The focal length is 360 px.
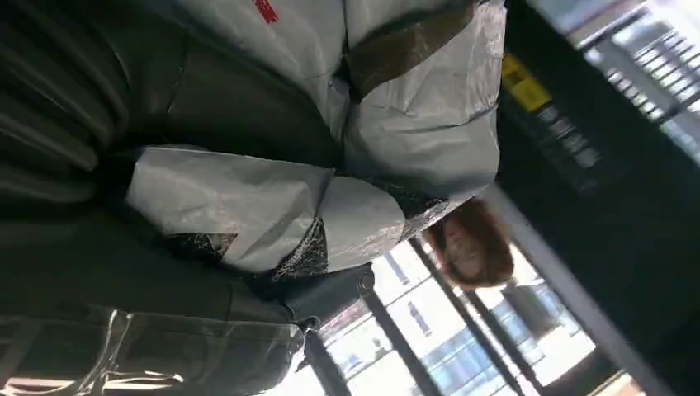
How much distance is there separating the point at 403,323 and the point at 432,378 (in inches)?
17.98

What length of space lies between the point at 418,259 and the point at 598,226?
2.936 metres

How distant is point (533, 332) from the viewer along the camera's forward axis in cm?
284.0

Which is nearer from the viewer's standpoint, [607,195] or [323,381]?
[607,195]

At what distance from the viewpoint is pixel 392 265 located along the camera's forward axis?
313.8cm

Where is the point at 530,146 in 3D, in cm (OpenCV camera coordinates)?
(15.0, -4.5, 29.6)

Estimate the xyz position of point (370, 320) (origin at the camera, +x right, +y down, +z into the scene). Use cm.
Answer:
(16.3, 99.5, 295.7)

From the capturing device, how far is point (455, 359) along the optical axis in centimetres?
283.0

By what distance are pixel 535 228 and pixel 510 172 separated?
0.161 feet

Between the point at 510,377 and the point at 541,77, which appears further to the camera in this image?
the point at 510,377

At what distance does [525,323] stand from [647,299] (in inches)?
119.19

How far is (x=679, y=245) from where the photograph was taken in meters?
0.258

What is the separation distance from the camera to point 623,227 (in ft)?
0.882

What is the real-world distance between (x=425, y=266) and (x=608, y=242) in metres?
2.921

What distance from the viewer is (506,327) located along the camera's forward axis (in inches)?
112.80

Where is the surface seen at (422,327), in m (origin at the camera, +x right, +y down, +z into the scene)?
(0.591, 1.045, 2.939)

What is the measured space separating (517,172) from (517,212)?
0.111ft

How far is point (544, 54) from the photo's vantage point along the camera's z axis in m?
0.319

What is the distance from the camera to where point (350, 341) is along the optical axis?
291.4 cm

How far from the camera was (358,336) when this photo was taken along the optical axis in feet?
9.587
